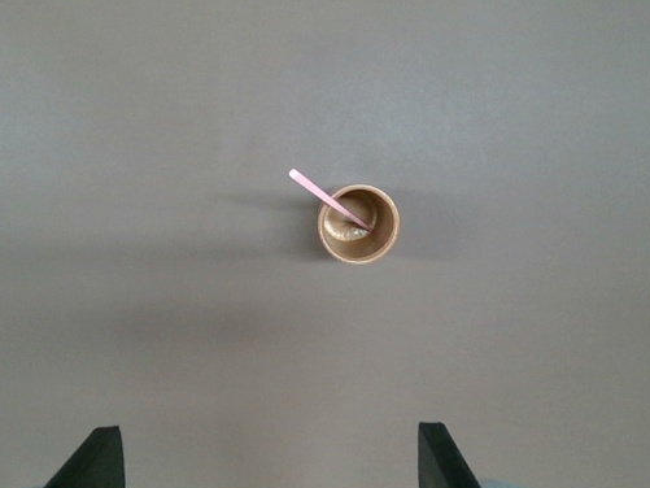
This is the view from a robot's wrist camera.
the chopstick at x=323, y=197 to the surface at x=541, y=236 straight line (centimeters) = 31.3
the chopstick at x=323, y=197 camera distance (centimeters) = 48.9
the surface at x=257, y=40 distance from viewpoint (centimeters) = 59.9
